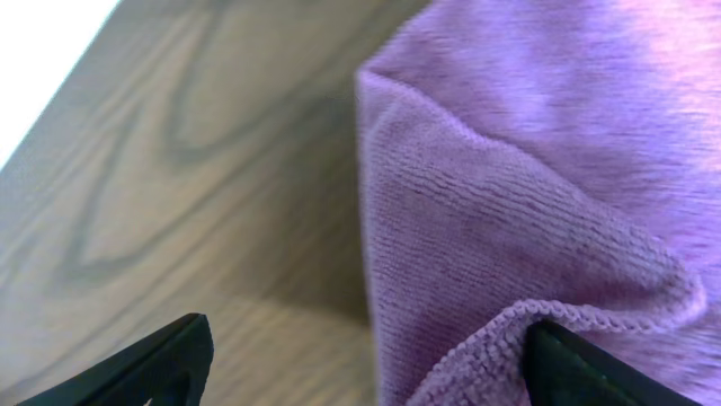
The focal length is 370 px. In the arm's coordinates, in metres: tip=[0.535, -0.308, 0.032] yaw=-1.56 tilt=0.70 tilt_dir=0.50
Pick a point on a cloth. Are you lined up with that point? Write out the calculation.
Cloth: pixel (539, 114)
Where the gripper would land if it went straight down: (387, 319)
Error right in the picture ≈ 0.049 m
Error up in the picture ≈ 0.063 m
Picture right, in the arm's axes = (cos(yaw), sin(yaw)) = (cos(-1.56), sin(-1.56)) = (0.011, -1.000)
Picture up, in the arm's axes = (-sin(yaw), cos(yaw)) = (1.000, 0.011)
Move = error right × picture right + error up × picture up = 0.049 × (0.011, -1.000) + 0.063 × (1.000, 0.011) = (0.064, -0.048) m
Goal = tip + move = (0.535, -0.308) + (0.064, -0.048) = (0.599, -0.356) m
Length of the move = √(0.064² + (-0.048)²) = 0.080 m
Lined up (within 0.02 m)? 0.080 ≥ 0.02, so no
